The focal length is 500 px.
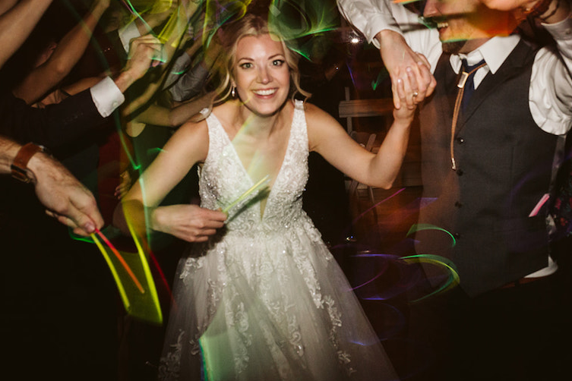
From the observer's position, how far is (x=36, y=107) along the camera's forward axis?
277 cm

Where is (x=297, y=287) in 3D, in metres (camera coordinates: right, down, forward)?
(0.07, 0.48, 2.56)

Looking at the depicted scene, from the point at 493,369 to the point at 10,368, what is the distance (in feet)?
7.68

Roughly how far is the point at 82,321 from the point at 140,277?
1.07m

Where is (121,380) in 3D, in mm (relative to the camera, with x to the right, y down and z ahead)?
(-1124, 1317, 3718)

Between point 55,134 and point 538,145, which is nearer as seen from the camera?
point 538,145

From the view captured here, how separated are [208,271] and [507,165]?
5.02ft

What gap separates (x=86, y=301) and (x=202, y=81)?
1.58 meters

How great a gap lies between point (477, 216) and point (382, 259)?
3.00 meters

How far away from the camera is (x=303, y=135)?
2.72m

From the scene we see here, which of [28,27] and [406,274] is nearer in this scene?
[28,27]

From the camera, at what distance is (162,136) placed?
338cm

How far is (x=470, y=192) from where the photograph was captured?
215cm

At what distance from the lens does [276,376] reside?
2.39 m

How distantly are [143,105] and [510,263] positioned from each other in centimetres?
235

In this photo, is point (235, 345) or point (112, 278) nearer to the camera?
point (235, 345)

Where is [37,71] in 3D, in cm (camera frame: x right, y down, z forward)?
(-130, -64, 282)

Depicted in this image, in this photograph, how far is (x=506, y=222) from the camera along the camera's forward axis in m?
2.10

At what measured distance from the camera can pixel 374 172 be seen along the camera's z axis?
242cm

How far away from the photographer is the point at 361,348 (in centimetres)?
252

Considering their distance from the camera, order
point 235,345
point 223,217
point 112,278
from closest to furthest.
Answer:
point 223,217 → point 235,345 → point 112,278

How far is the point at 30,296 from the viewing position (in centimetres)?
270

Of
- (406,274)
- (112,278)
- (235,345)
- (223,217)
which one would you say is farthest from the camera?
(406,274)
